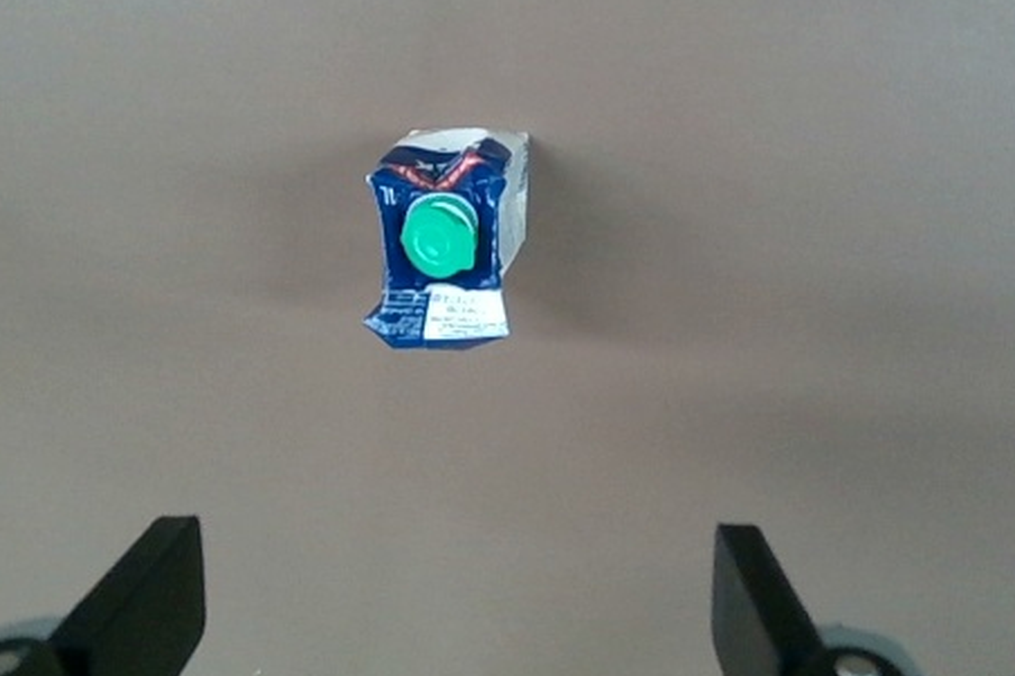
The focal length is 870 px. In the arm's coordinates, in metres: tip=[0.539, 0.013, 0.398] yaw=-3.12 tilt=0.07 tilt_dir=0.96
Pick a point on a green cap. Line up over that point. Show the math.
Green cap: pixel (441, 223)
Spot straight below the gripper: (527, 213)
Offset right in the image ~ -0.028 m
Offset up in the image ~ 0.028 m
Image right, in the arm's axes = (cos(yaw), sin(yaw)) = (cos(-3.12), sin(-3.12)) = (-1.000, -0.022)
Image up, in the arm's axes = (-sin(yaw), cos(yaw)) = (0.022, -1.000)
Move = offset right * image right + offset up * image up = -0.028 * (-1.000, -0.022) + 0.028 * (0.022, -1.000) = (0.029, -0.027) m
Target = tip + move = (0.539, 0.013) + (0.029, -0.027) = (0.568, -0.014) m
Length of the move = sqrt(0.029**2 + (-0.027)**2) = 0.040 m
Lined up to begin with (within 0.02 m)? 0.040 >= 0.02, so no
